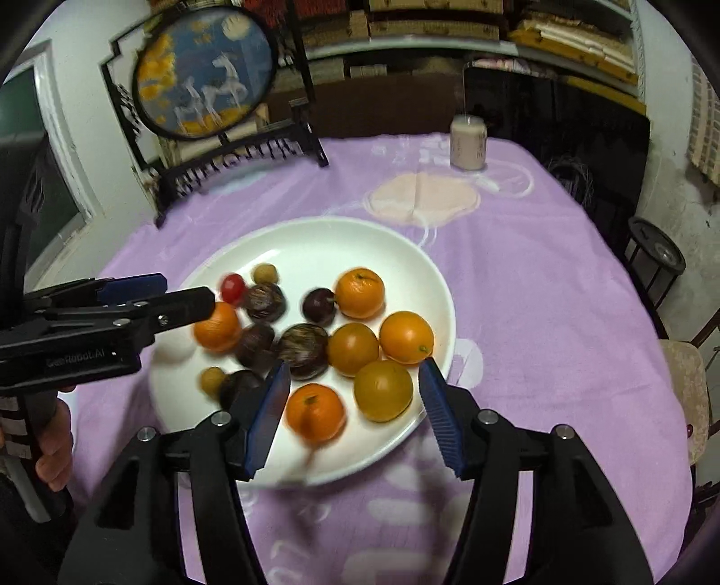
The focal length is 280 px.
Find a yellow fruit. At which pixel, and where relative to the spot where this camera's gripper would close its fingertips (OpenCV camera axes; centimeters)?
[383, 390], offset (1.4, 1.8, 1.8)

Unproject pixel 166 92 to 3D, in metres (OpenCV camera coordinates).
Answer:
(-0.365, -0.388, 0.327)

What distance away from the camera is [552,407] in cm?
14.7

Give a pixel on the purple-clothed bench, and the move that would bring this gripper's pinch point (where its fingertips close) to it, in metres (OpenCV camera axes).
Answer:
(540, 279), offset (0.176, -0.050, 0.096)

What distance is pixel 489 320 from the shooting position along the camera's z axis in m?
0.207

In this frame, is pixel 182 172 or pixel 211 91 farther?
pixel 182 172

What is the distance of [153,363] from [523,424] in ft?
0.942

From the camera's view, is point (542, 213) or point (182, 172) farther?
point (182, 172)

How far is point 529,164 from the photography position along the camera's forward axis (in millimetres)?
407

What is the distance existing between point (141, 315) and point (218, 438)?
6.9 centimetres

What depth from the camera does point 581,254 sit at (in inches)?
9.13

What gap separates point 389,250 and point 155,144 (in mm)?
1594

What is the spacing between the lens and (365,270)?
0.211m

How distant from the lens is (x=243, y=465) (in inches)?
2.39

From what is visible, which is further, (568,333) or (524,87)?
(524,87)

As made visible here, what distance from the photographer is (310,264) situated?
0.276 m

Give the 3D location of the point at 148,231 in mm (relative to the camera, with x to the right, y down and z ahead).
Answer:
(-449, -134, 463)

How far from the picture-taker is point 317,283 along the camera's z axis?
25.9cm

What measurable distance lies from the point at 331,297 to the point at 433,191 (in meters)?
0.243
